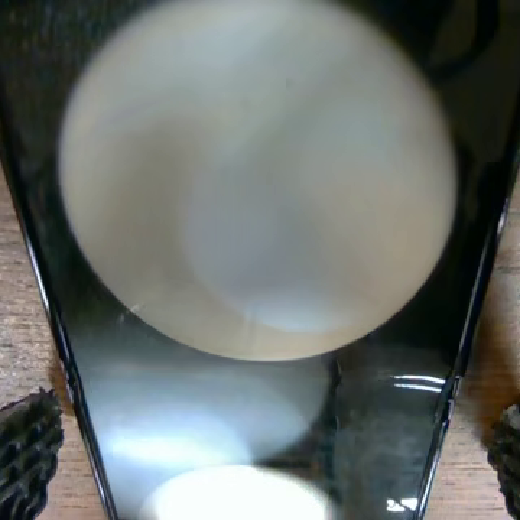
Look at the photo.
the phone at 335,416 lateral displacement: Right: 0.01 metres
